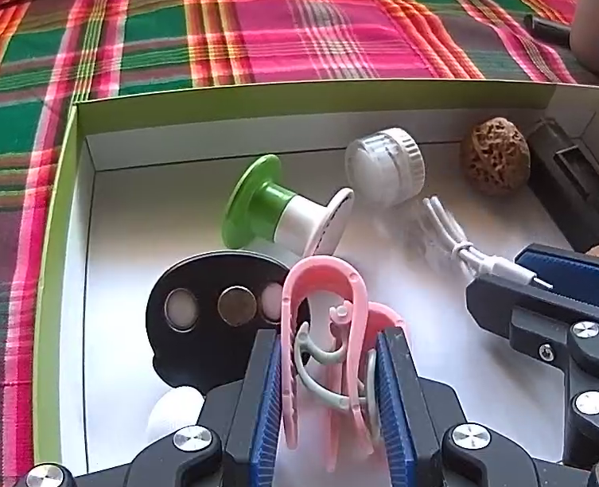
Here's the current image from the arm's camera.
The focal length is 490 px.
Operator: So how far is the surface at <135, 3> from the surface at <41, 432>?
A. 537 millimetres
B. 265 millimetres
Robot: B.
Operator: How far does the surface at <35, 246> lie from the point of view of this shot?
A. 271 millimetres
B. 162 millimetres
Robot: B.
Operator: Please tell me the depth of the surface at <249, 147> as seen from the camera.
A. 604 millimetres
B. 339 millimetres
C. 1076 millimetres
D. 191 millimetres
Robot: D.
